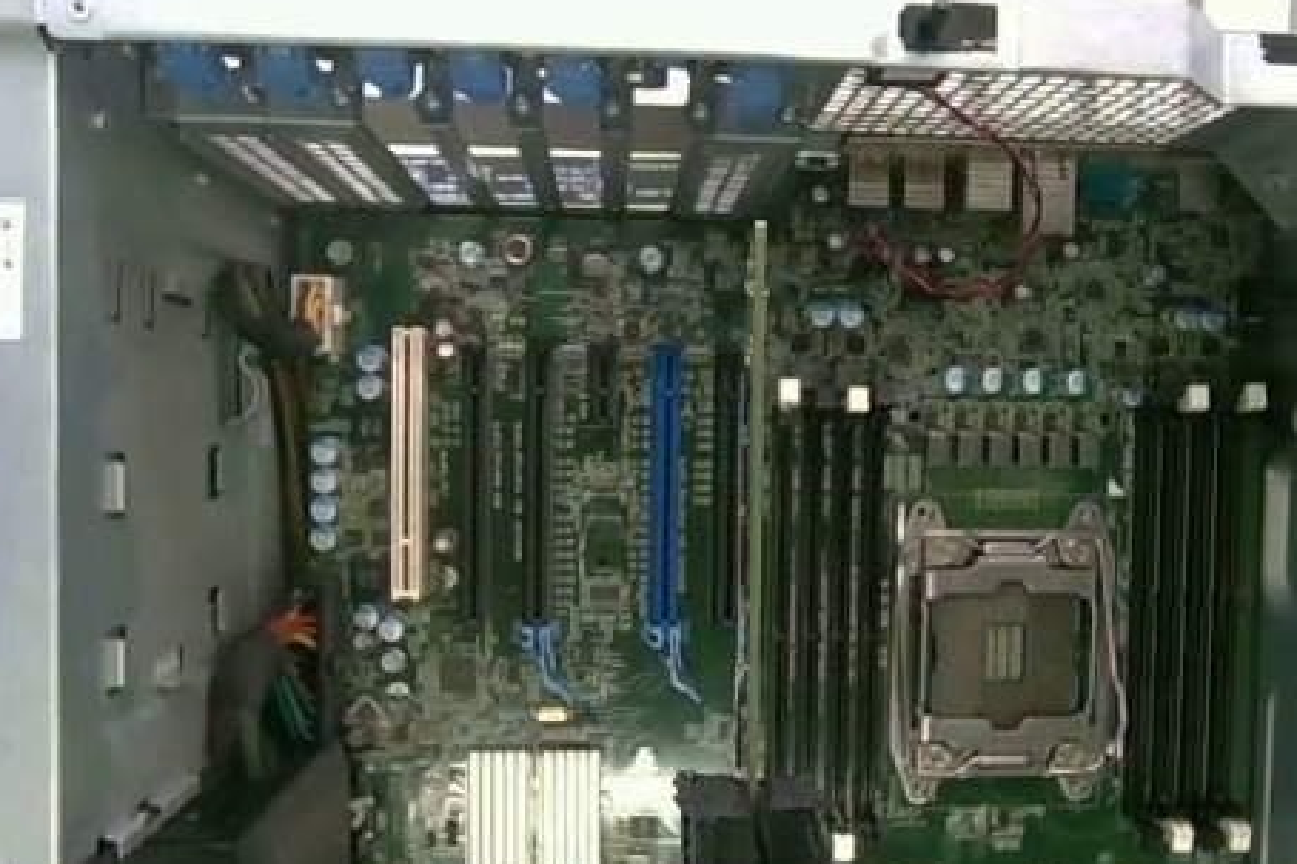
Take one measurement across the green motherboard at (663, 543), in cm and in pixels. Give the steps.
Real size ~ 31.5 cm
Edge pixels: (310, 534), (1253, 560)
Size in the image = sqrt((1253 - 310)**2 + (560 - 534)**2) = 943 px
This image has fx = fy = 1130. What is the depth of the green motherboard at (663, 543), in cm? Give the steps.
Depth = focal length * real size / size in the image = 1130 * 31.5 / 943 = 37.7 cm
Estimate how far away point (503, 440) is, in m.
0.365
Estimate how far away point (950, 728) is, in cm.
37.6
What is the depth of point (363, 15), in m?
0.211
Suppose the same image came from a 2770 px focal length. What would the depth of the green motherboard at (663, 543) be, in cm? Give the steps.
Depth = focal length * real size / size in the image = 2770 * 31.5 / 943 = 92.5 cm
